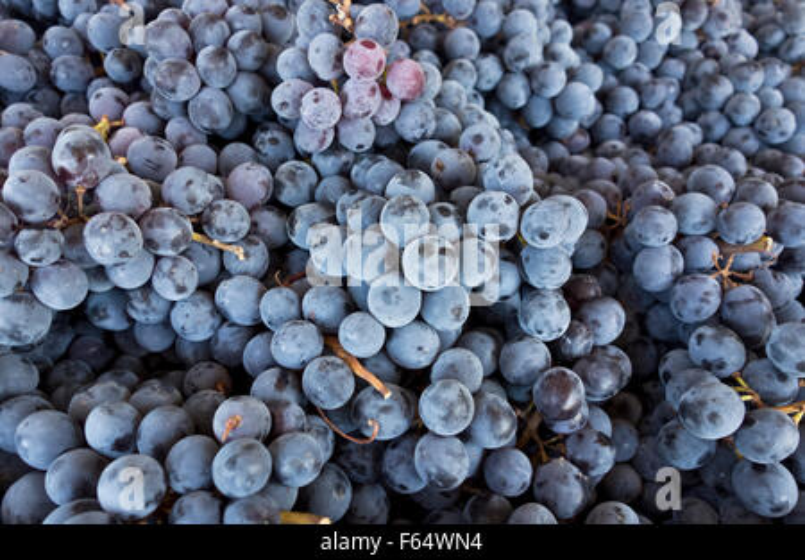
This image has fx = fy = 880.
[INFO] lens-to-grape at (124, 476) distance (inches): 7.2
[INFO] distance camera to the grape stem at (356, 367) (inches): 8.2
[INFO] range delta the surface at (56, 355) minus the surface at (0, 217) (inches): 1.2
[INFO] range to the surface at (444, 401) (inches): 8.0
[INFO] the surface at (528, 220) depth estimate (inches): 8.7
[INFO] Euclidean the grape at (124, 476)–the grape stem at (356, 367) (inches): 2.2
